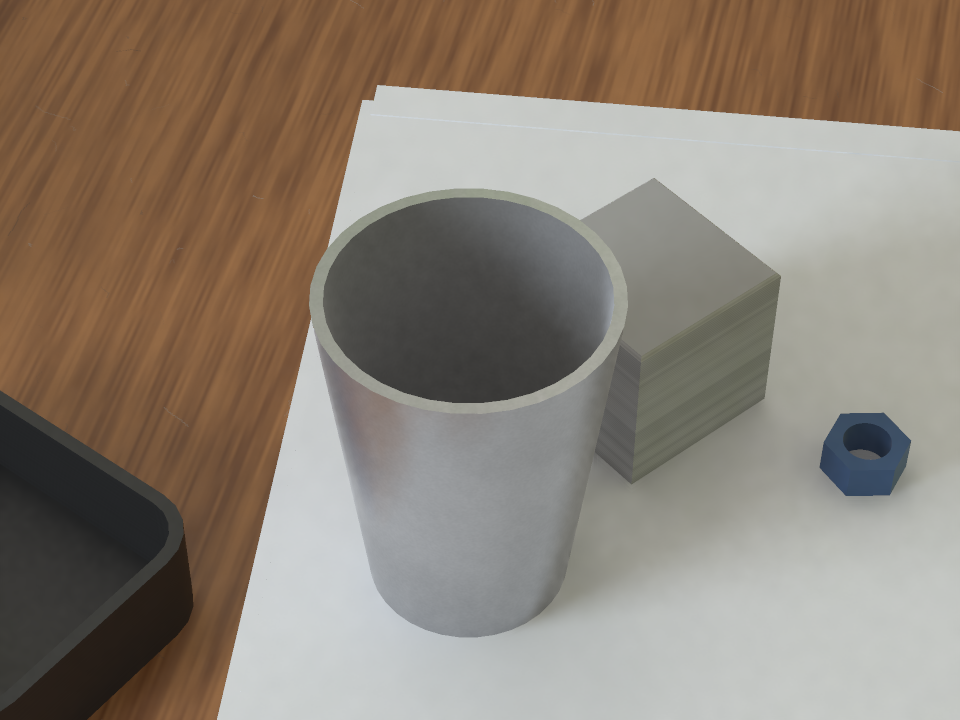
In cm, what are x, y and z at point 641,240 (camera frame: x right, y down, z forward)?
(4.1, -3.0, 59.1)

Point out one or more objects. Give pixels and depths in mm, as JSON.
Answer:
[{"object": "cube", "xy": [680, 329], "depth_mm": 570}]

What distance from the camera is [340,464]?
602 mm

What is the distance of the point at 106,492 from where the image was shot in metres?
1.07

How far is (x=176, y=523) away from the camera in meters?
1.04

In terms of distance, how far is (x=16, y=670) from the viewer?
1.04m

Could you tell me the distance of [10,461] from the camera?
1.12 metres

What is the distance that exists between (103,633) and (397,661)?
0.47m

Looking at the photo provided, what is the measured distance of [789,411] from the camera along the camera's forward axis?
0.61 m

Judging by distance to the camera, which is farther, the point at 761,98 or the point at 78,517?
the point at 761,98

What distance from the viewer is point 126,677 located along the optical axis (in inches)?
40.93

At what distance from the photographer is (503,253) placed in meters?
0.55

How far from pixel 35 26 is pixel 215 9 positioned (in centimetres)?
10.4

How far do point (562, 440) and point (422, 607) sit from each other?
0.07 meters

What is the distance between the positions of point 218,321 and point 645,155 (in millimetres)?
545

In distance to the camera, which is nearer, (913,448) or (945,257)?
(913,448)

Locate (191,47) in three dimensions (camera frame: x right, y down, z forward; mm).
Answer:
(-165, -179, 1347)

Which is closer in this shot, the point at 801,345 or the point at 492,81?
the point at 801,345
